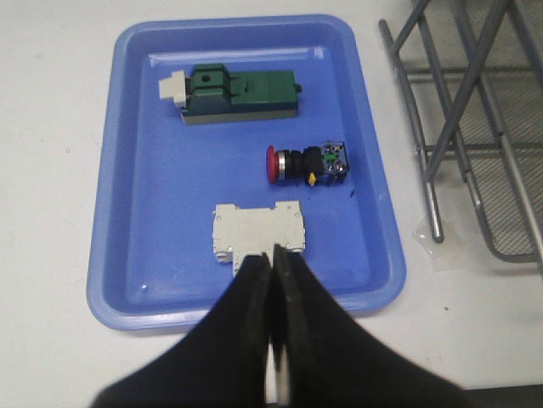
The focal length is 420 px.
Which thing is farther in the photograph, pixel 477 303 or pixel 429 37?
pixel 429 37

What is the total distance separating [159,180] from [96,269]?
105 mm

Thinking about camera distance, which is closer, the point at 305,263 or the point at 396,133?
the point at 305,263

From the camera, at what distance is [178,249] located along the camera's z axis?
1.270 feet

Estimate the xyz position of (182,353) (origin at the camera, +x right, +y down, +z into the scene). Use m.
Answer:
(-0.015, 0.024, 0.070)

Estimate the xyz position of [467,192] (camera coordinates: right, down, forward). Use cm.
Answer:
(19.6, -1.2, 41.9)

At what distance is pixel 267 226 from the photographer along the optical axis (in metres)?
0.36

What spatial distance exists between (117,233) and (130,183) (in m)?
0.06

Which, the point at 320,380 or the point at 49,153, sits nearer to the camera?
the point at 320,380

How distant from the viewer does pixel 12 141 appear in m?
0.44

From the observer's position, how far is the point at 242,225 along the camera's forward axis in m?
0.36

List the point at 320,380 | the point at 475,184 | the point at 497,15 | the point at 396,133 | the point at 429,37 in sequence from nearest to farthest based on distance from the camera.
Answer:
the point at 320,380
the point at 497,15
the point at 475,184
the point at 429,37
the point at 396,133

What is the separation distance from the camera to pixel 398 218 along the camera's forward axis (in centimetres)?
40.7

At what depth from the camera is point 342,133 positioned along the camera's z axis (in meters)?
0.44

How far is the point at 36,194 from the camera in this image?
0.41m

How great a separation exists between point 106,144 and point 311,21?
0.26 m

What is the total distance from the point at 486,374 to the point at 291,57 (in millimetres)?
371

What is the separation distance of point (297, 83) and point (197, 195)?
0.17 meters

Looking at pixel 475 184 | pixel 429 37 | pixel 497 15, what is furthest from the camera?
pixel 429 37

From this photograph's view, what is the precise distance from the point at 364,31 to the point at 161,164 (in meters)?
0.29

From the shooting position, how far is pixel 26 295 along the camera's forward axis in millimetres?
372

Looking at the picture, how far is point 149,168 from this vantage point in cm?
42.1

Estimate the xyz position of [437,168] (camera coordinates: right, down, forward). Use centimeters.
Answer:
(15.3, -3.3, 38.6)
